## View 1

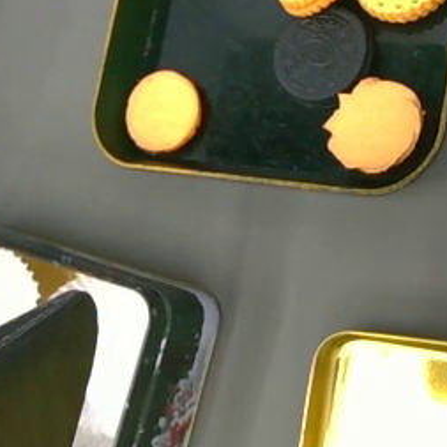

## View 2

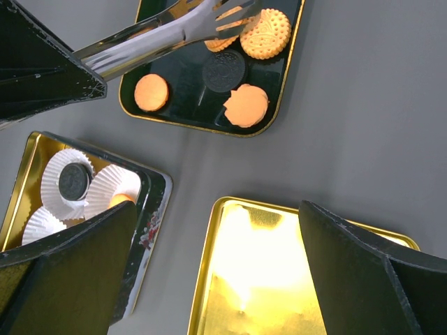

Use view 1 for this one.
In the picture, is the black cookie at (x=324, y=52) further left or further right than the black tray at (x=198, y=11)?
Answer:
Right.
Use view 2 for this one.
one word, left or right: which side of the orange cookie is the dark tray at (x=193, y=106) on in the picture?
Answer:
Left.
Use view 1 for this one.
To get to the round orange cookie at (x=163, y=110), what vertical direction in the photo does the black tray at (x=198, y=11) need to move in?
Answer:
Down.
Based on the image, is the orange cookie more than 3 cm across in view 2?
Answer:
Yes.
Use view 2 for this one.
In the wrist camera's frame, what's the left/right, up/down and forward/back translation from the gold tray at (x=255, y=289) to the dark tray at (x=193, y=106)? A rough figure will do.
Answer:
Left: 6 cm, then up: 18 cm, then forward: 3 cm.
